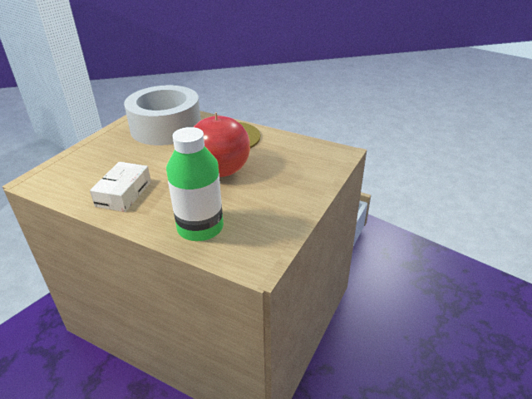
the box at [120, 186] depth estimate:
21 in
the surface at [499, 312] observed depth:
30 in
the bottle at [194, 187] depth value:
18 in
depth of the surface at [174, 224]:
20 in
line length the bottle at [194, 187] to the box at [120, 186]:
5 in
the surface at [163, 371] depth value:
25 in
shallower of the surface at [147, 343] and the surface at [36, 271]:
the surface at [147, 343]
